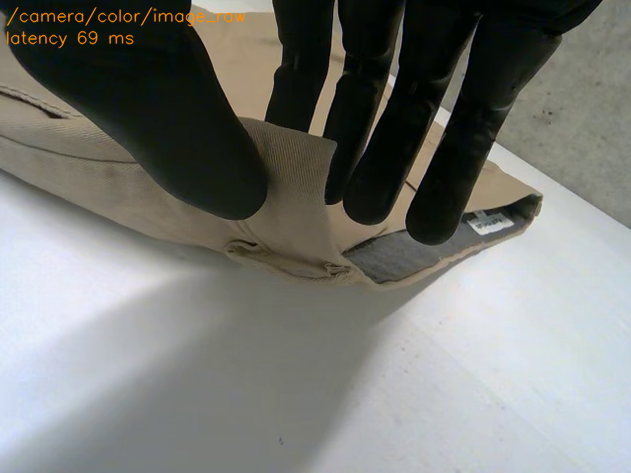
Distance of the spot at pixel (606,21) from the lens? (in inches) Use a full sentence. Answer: From the lens, the spot at pixel (606,21) is about 20.8 inches away.
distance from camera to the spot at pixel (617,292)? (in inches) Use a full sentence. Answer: Along the camera's viewing axis, the spot at pixel (617,292) is 17.3 inches out.
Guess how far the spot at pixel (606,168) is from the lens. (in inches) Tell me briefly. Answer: The spot at pixel (606,168) sits 22.7 inches from the camera.
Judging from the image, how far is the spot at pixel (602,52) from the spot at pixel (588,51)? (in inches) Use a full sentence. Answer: The spot at pixel (602,52) and the spot at pixel (588,51) sit about 0.7 inches from each other.
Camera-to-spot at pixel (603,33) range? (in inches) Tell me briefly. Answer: The spot at pixel (603,33) sits 21.0 inches from the camera.
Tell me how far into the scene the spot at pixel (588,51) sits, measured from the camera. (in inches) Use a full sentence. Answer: In camera coordinates, the spot at pixel (588,51) has a depth of 21.6 inches.
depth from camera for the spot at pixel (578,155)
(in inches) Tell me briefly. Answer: The depth of the spot at pixel (578,155) is 23.3 inches.
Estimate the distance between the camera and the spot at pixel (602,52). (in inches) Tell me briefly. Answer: The depth of the spot at pixel (602,52) is 21.3 inches.
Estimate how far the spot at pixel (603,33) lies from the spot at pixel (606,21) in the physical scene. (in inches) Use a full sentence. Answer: The distance of the spot at pixel (606,21) from the spot at pixel (603,33) is about 0.6 inches.
